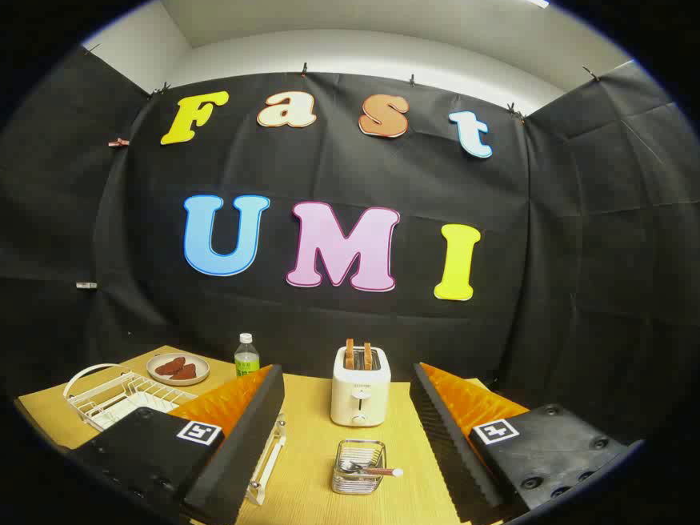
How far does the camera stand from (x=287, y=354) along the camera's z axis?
79.9 cm

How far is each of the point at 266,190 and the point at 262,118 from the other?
1.226 feet

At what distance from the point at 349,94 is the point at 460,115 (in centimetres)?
48.7

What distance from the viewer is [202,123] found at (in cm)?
80.3

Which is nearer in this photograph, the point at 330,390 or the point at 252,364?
the point at 252,364

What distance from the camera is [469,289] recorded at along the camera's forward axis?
2.840ft

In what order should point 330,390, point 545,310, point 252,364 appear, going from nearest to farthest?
point 252,364 < point 330,390 < point 545,310

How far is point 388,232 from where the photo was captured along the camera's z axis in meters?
0.841

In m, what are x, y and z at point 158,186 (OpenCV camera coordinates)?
(-0.743, -0.342, 0.775)

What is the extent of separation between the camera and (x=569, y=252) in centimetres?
73.8

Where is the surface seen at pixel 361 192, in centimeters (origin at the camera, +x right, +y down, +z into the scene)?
(3.7, -26.8, 84.6)

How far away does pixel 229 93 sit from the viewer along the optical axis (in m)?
0.814

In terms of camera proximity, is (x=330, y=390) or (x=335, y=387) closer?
(x=335, y=387)

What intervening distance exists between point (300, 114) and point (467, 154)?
0.678 meters

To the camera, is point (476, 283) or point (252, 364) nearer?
point (252, 364)

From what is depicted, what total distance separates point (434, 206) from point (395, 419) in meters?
0.768

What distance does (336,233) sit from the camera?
822 mm

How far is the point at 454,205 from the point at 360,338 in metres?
0.627

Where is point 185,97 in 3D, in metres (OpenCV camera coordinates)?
(-0.780, -0.896, 0.792)

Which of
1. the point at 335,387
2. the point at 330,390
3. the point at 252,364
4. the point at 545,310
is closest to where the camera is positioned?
the point at 335,387

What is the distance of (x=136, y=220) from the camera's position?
0.763 m

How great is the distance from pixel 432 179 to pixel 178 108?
118.8 centimetres

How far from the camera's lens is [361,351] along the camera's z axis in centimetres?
60.4
